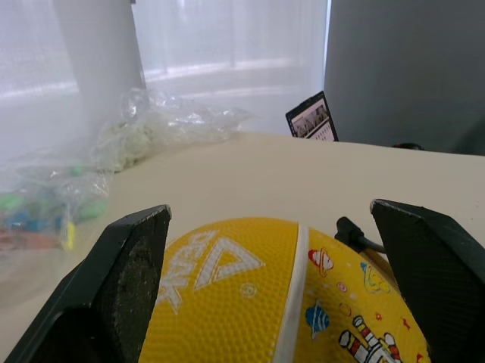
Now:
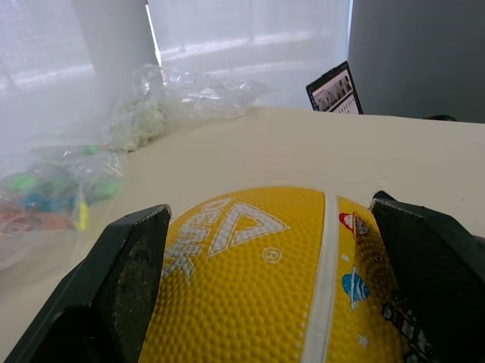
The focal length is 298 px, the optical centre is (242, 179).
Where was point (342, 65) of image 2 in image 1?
[318, 94]
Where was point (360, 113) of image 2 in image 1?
[335, 139]
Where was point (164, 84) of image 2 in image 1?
[151, 108]
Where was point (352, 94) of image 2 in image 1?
[327, 122]
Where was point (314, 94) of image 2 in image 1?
[292, 121]
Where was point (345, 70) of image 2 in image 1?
[322, 99]
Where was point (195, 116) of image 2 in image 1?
[180, 139]
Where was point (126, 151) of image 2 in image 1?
[113, 172]
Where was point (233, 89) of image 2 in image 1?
[217, 115]
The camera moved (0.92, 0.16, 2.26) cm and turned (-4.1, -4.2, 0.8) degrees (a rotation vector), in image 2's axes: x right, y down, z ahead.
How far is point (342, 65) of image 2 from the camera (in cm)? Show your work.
Match in image 1: (318, 94)
Lens distortion: small
Without the rotation = (318, 94) rotated by (4.1, 4.2, -0.8) degrees = (342, 67)
Parallax in y = 67 - 65 = 2 px, too small to triangulate
Depth by eye: about 94.9 cm
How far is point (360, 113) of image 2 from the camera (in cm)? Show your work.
Match in image 1: (335, 139)
Lens distortion: small
Without the rotation = (335, 139) rotated by (4.1, 4.2, -0.8) degrees = (360, 114)
Parallax in y = 114 - 113 = 1 px, too small to triangulate
Depth by eye: about 101.3 cm
